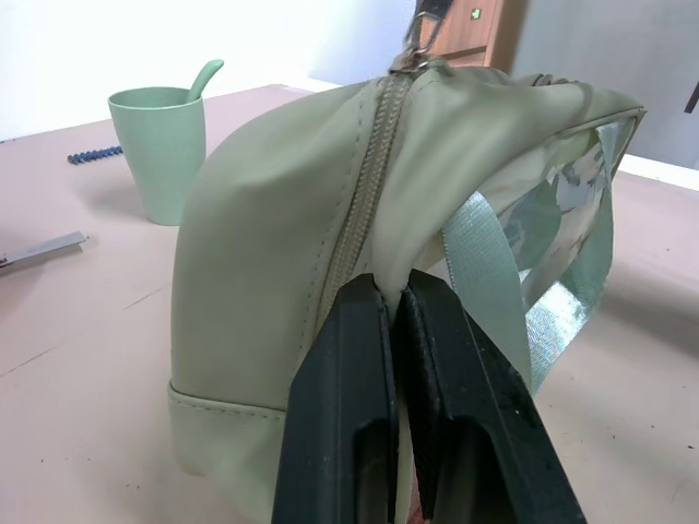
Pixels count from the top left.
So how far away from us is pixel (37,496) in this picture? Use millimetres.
184
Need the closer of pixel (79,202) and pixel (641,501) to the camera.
pixel (641,501)
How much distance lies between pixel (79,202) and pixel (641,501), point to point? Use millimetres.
470
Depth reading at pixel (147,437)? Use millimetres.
210
